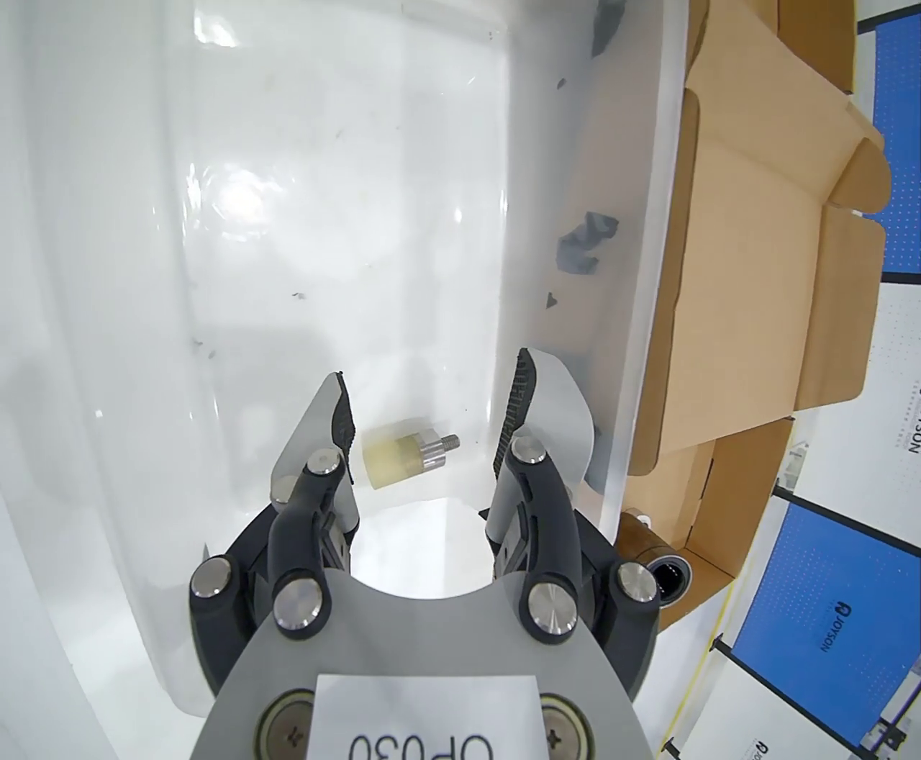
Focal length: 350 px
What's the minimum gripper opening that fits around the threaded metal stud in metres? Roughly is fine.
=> 0.03 metres
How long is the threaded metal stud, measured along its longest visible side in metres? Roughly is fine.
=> 0.06 metres
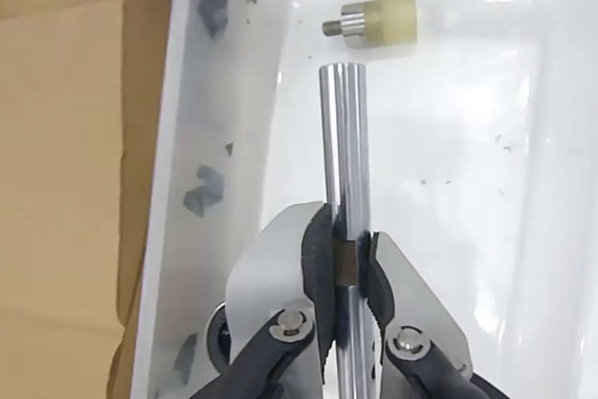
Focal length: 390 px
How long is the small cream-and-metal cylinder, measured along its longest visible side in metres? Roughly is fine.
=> 0.06 metres
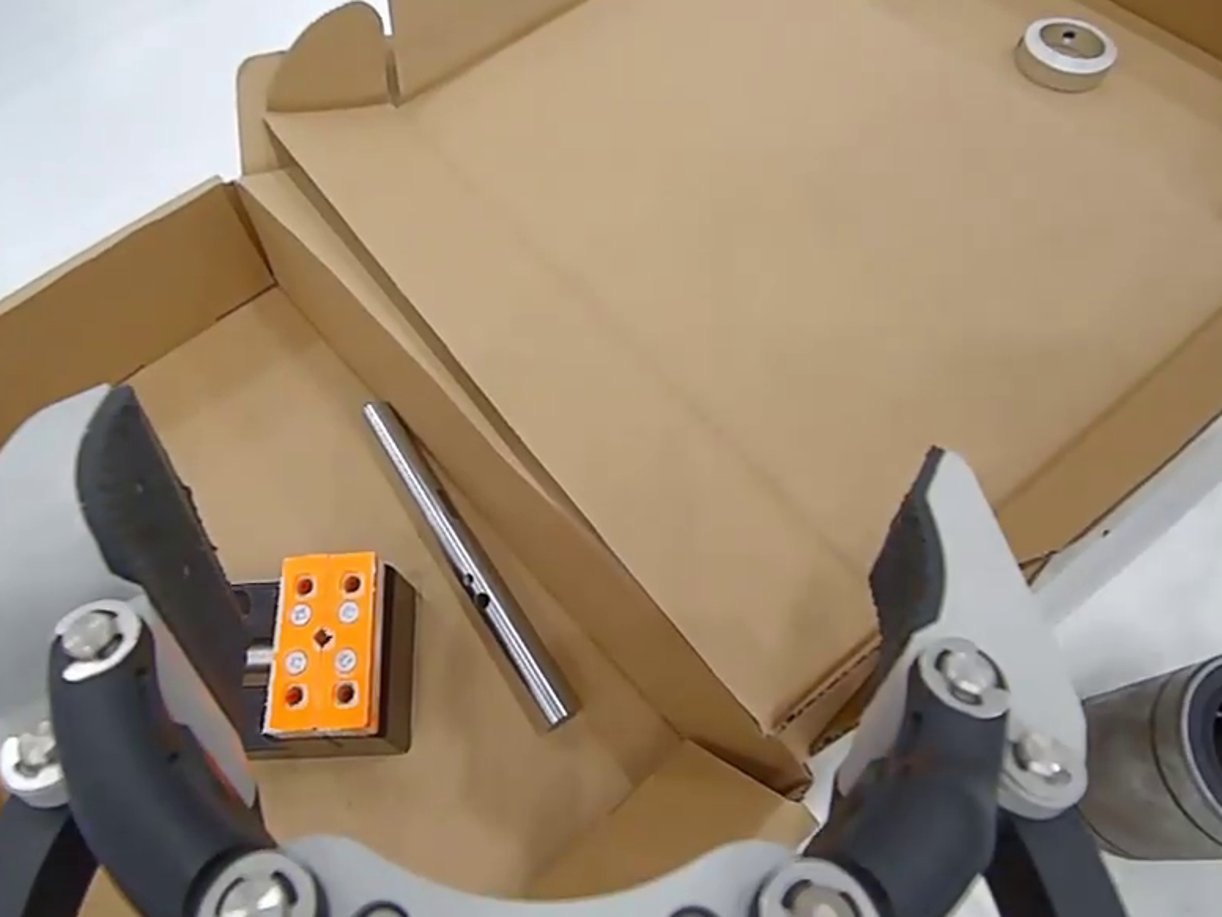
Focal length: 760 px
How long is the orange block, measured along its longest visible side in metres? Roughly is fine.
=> 0.06 metres
